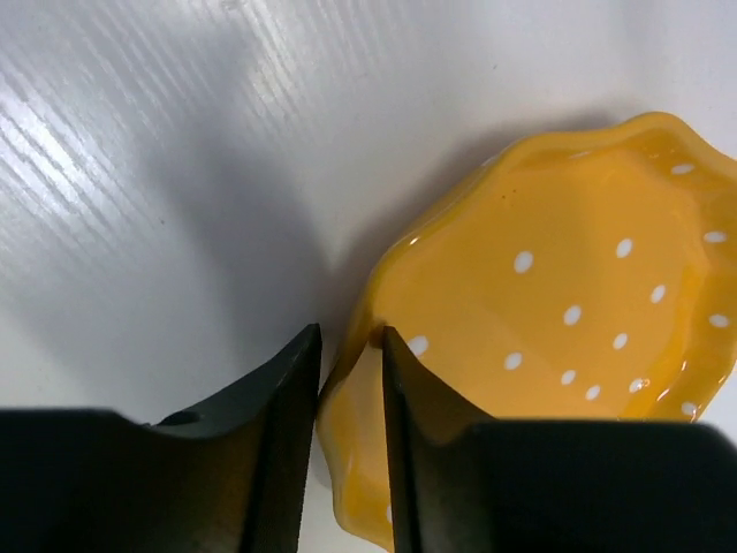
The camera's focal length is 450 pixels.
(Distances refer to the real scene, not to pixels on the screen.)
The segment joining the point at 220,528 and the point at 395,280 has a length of 90 mm.
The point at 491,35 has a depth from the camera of 125 mm.
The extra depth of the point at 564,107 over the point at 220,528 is 83 mm.
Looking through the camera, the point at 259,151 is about 118 mm away.
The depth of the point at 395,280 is 138 mm.
